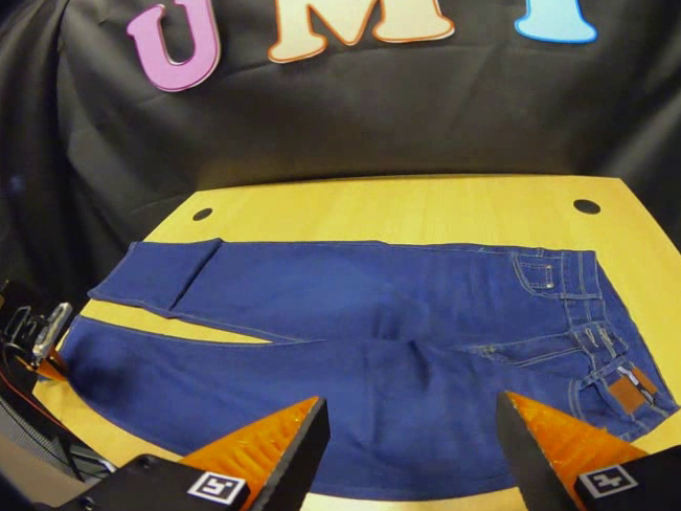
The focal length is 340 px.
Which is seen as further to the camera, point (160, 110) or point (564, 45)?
point (160, 110)

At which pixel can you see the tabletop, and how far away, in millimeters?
(389,197), 663 millimeters

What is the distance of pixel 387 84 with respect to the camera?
0.548 metres

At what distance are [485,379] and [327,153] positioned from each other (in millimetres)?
584

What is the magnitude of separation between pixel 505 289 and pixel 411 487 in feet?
0.977

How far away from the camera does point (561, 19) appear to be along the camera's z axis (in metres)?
0.353

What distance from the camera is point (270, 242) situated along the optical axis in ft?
2.005

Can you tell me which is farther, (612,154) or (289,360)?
(612,154)

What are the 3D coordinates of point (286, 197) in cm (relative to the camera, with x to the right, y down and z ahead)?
(-12.8, -14.9, 75.7)

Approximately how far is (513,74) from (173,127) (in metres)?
0.763

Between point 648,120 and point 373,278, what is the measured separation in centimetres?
69.2

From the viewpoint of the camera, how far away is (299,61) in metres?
0.542

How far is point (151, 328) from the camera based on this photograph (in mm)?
493

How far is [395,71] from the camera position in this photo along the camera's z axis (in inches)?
20.65

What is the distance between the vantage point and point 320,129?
0.651 metres

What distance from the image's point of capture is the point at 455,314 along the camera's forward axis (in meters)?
0.384

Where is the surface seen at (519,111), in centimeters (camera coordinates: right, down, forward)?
(32.8, -32.0, 52.3)
